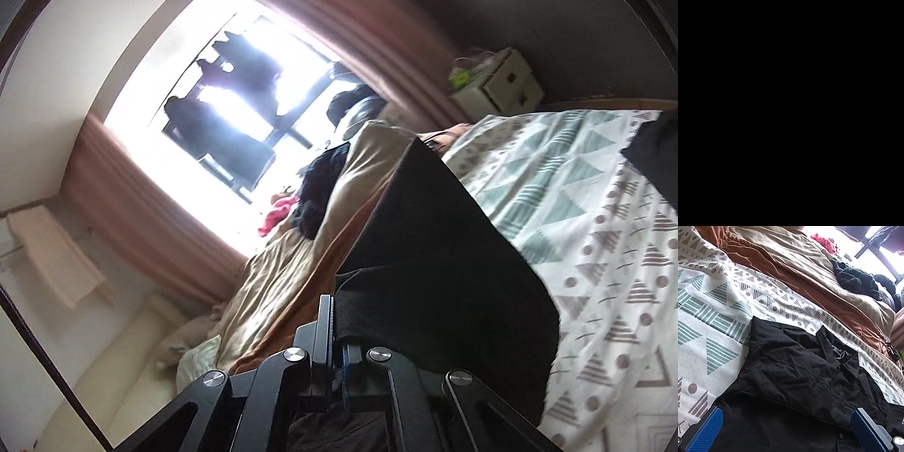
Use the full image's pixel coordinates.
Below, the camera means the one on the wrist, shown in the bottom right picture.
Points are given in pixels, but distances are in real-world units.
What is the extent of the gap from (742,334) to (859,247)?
2314mm

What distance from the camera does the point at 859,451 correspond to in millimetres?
249

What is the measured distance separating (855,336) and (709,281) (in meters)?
0.57

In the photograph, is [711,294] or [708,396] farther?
[711,294]

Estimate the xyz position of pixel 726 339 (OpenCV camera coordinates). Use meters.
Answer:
(-0.120, -0.002, 0.275)

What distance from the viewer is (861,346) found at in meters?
0.63

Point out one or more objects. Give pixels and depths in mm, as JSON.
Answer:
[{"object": "black button-up shirt", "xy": [798, 395], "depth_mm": 242}]

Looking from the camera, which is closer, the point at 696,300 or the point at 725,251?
the point at 696,300

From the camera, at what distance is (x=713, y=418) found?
8.9cm

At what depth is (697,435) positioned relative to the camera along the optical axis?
0.212ft

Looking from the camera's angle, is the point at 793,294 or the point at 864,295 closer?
the point at 793,294

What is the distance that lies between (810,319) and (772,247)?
47.4 centimetres

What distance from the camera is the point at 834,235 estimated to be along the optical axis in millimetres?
1566

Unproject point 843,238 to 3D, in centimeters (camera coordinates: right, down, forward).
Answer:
(69.0, -136.1, 167.4)

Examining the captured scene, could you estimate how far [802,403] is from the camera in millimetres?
237

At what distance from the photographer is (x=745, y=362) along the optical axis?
0.25 m

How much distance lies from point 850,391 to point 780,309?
0.988ft

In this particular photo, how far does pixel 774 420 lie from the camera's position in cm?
20.4
